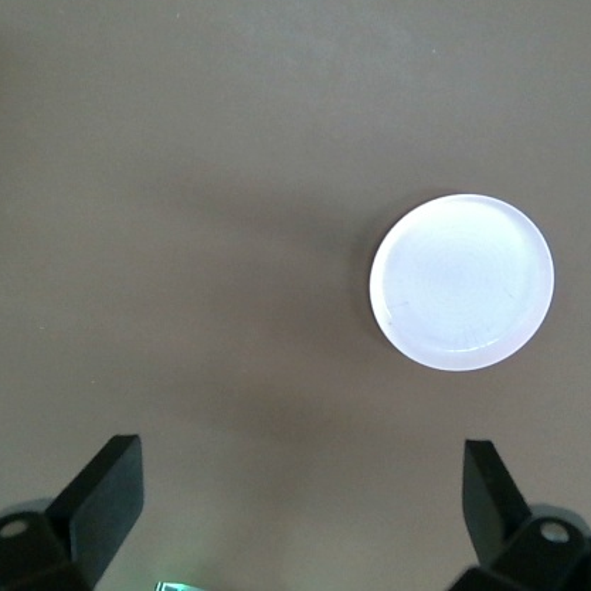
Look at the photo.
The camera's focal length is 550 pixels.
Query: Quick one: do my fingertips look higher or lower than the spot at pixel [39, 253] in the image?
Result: The fingertips are lower in the image.
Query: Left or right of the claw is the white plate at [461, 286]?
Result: Right, as far as I can tell.
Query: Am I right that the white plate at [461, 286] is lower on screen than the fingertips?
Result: No.
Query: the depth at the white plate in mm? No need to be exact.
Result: 564 mm, roughly.
